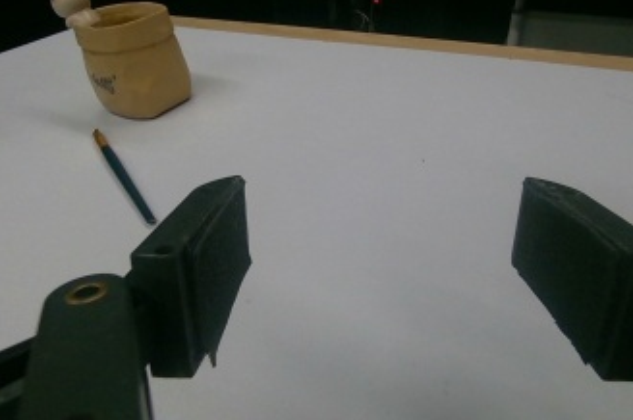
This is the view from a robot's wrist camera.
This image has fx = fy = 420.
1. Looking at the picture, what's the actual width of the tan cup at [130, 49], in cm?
It measures about 7.3 cm.
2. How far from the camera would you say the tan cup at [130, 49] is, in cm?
It's about 31.4 cm away.
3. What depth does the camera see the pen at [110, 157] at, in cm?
Estimated at 29.3 cm.
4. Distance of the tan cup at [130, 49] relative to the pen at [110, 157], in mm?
Somewhere around 86 mm.
